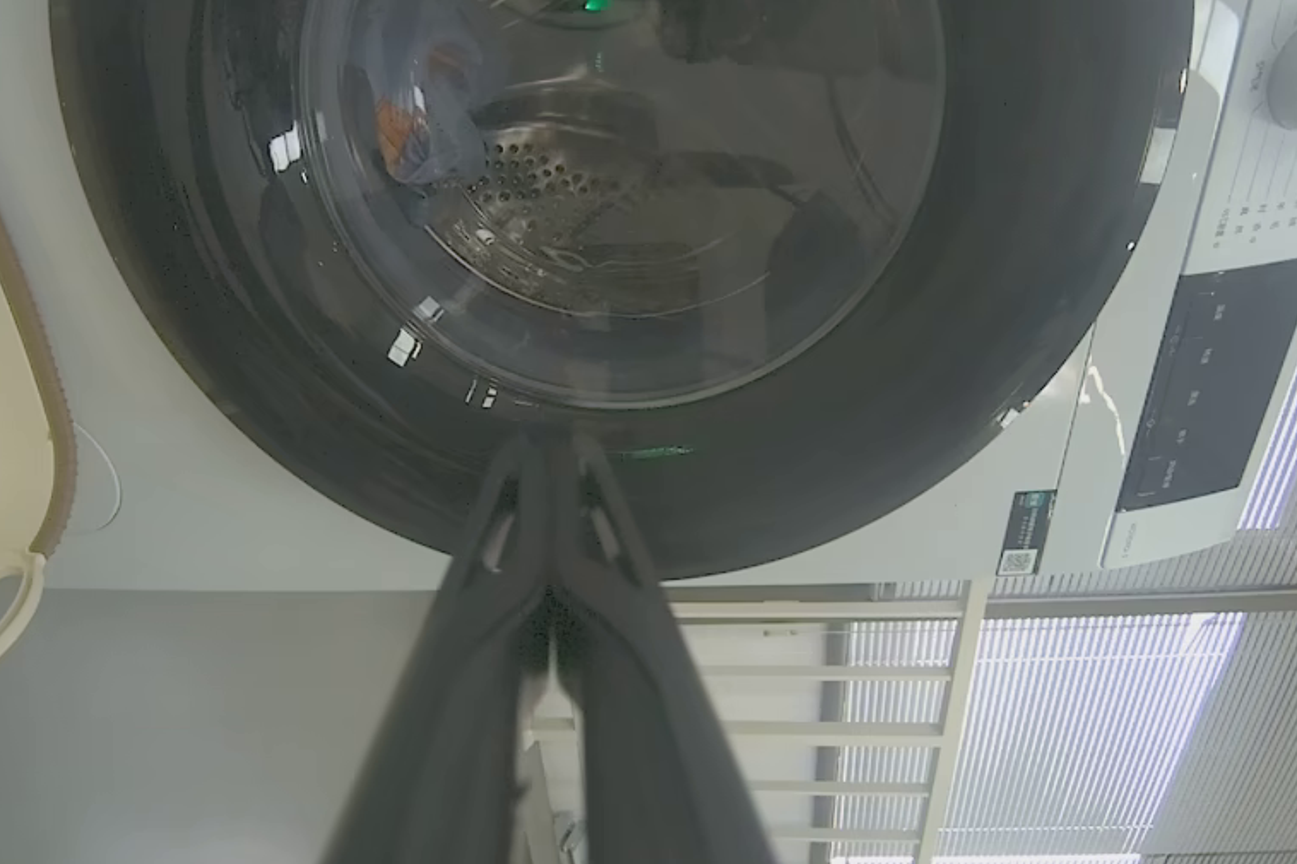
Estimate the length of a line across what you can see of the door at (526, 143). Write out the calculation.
Actual span ≈ 46.3 cm
Edge pixels: (79, 143), (1145, 143)
Span in the image = 1145 - 79 = 1066 px
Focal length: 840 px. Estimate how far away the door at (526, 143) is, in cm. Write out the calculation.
Depth = focal length × actual span / span in the image = 840 × 46.3 / 1066 = 36.5 cm
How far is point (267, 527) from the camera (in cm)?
54.0
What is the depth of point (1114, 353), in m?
0.435
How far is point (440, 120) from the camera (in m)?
0.403
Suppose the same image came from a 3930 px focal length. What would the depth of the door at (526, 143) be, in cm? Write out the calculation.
Depth = focal length × actual span / span in the image = 3930 × 46.3 / 1066 = 170.7 cm
